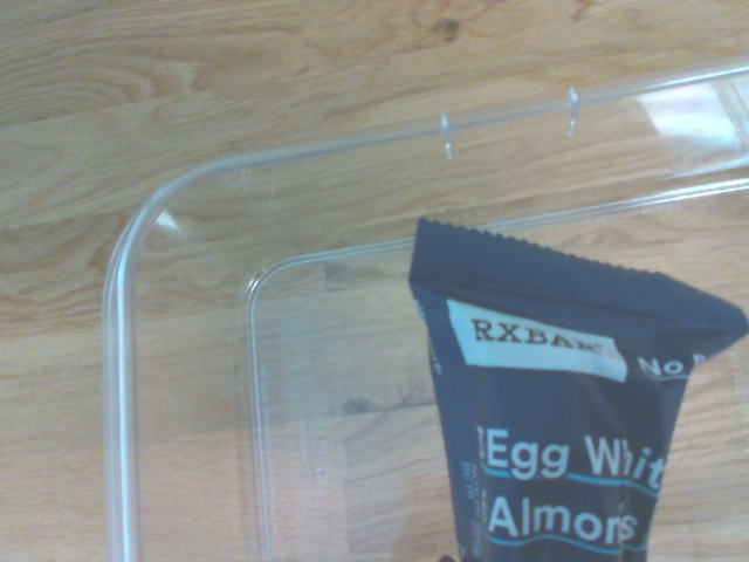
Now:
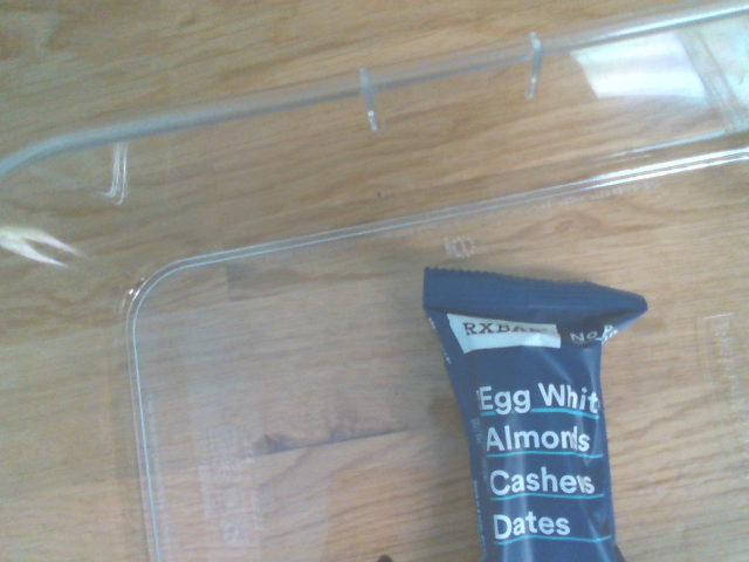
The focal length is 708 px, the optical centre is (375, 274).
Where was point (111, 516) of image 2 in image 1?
[229, 456]
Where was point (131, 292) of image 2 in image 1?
[251, 282]
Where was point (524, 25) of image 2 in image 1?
[571, 75]
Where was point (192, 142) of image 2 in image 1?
[301, 165]
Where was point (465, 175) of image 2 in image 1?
[519, 196]
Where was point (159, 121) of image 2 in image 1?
[292, 150]
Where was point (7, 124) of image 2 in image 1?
[159, 149]
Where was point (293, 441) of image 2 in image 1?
[373, 404]
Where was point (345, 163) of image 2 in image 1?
[422, 184]
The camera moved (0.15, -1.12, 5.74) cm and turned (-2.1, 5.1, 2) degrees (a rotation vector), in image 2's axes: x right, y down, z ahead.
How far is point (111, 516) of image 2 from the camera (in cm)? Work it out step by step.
Match in image 1: (229, 456)
Lens distortion: small
Without the rotation = (229, 456) rotated by (2.1, -5.1, -2) degrees = (170, 438)
Shift in y = 438 - 516 = -78 px
Pixels from centre = 438 - 274 = 164 px
Depth = (focal length * move down - pixels from centre * move ahead) / shift = (708 * (-1.12) - 164 * 5.74) / (-78) = (-792.96 - 941.36) / (-78) = -1734.32 / (-78) = 22.2 cm
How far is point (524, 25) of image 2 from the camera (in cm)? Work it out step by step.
Match in image 1: (571, 75)
Lens distortion: small
Without the rotation = (571, 75) rotated by (2.1, -5.1, -2) degrees = (499, 45)
Shift in x = 499 - 524 = -25 px
Pixels from centre = 499 - 375 = 124 px
Depth = (focal length * move right - pixels from centre * move ahead) / shift = (708 * 0.15 - 124 * 5.74) / (-25) = (106.2 - 711.76) / (-25) = -605.56 / (-25) = 24.2 cm
